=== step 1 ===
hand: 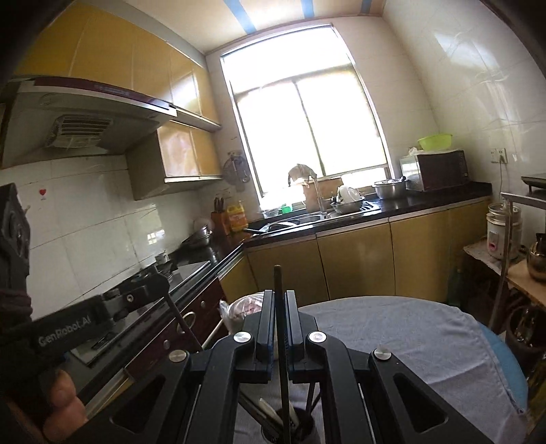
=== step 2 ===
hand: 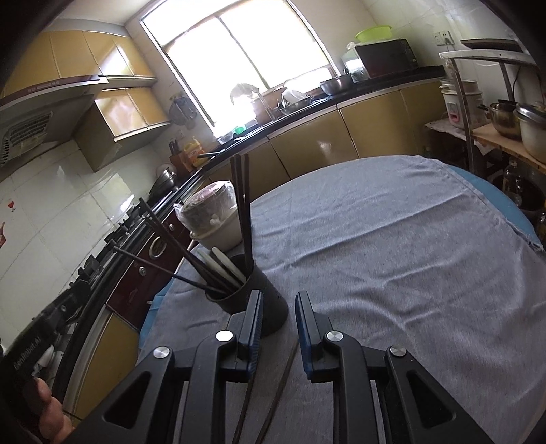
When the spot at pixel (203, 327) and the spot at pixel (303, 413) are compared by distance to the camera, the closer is the spot at pixel (303, 413).
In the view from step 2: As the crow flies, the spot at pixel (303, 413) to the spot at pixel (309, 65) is 191.6cm.
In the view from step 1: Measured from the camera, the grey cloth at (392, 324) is 48.2cm away.
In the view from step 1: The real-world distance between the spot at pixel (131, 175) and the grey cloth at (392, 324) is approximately 151.4cm.
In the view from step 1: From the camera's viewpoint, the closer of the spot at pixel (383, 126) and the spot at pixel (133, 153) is the spot at pixel (133, 153).
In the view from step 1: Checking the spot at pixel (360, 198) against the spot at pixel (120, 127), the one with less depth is the spot at pixel (120, 127).
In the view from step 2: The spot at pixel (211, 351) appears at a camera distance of 6.9cm.
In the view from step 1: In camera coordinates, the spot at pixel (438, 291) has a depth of 105.4cm.
